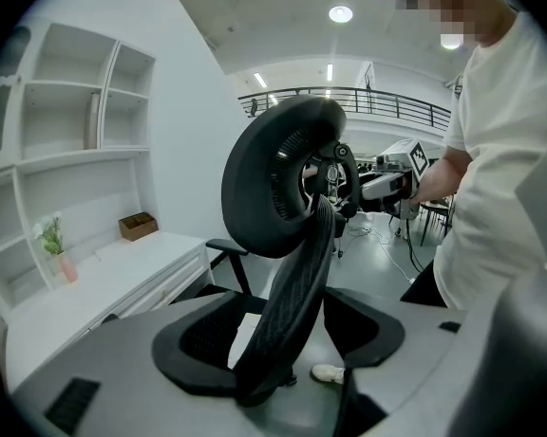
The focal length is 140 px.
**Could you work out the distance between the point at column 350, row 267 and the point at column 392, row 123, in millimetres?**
4855 millimetres

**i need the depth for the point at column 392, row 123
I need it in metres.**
3.217 metres

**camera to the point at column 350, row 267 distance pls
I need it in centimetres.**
166.9 centimetres

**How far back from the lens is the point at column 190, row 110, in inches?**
40.5 inches

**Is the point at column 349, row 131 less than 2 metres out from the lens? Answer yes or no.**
No

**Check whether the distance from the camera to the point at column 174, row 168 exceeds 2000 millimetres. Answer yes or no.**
No

